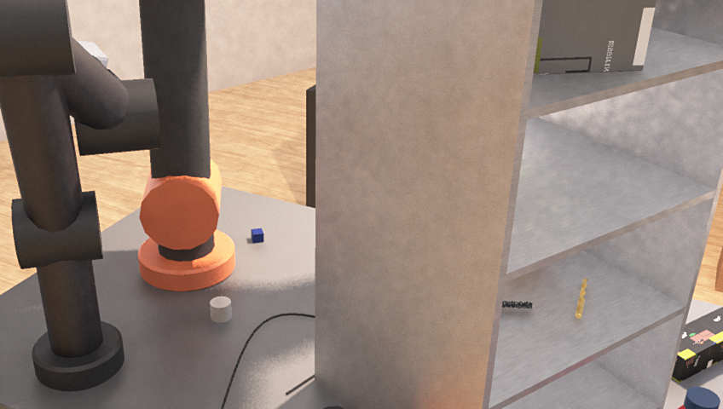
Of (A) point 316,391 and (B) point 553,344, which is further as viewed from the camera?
(A) point 316,391

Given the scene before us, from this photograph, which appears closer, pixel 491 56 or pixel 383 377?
pixel 491 56

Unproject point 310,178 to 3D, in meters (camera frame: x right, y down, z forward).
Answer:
(-0.176, -0.090, 2.736)

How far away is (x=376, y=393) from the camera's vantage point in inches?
33.19

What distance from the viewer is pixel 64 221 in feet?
2.758

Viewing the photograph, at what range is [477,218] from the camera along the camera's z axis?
638 mm

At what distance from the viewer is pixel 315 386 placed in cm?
94.9

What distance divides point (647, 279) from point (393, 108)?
0.394m

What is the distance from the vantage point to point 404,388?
2.604 feet

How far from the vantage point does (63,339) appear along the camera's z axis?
0.915 metres

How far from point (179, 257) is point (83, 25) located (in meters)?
2.662

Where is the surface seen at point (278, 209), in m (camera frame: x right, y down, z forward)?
(-0.143, 0.008, 1.360)

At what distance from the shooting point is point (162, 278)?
1.112 meters

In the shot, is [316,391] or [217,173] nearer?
[316,391]

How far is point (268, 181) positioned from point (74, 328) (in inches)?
86.79

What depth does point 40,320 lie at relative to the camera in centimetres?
105.0

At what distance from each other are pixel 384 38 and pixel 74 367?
1.762ft
